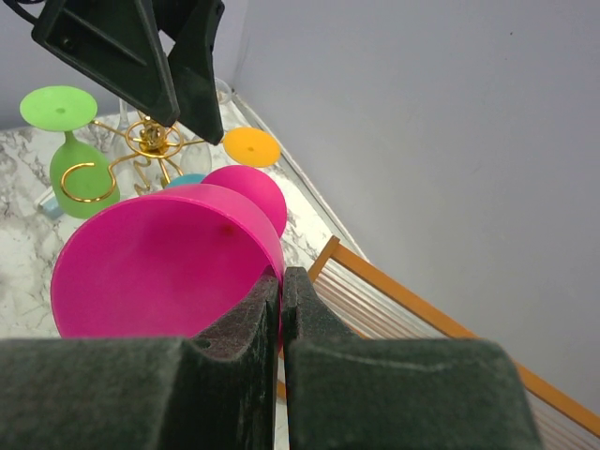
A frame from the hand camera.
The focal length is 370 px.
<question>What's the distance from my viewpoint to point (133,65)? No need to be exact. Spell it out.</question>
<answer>twenty-two centimetres</answer>
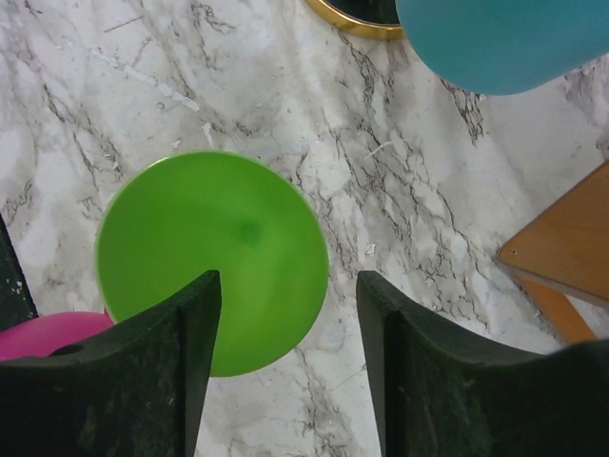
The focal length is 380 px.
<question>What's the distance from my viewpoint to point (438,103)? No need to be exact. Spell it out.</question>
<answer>twenty-nine centimetres</answer>
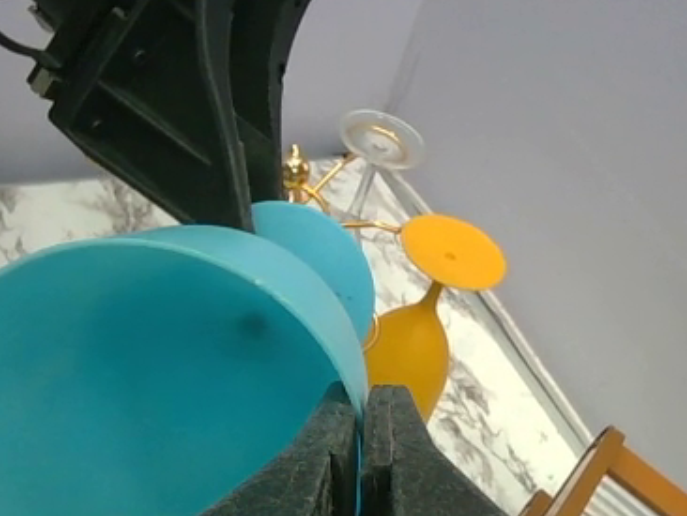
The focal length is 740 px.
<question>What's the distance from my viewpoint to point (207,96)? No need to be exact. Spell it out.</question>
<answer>twenty-eight centimetres</answer>
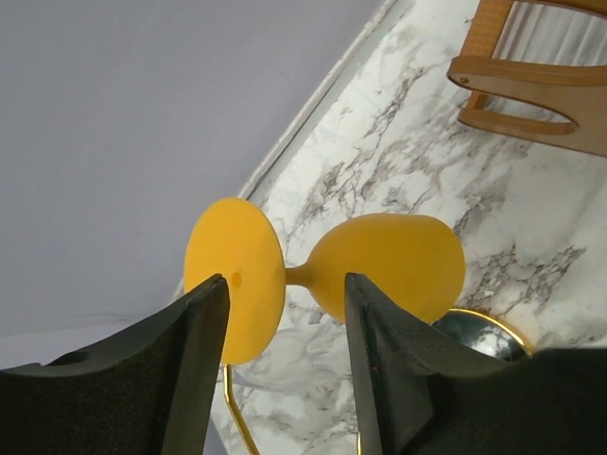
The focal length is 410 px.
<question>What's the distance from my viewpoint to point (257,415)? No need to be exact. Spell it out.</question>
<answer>fifty-eight centimetres</answer>
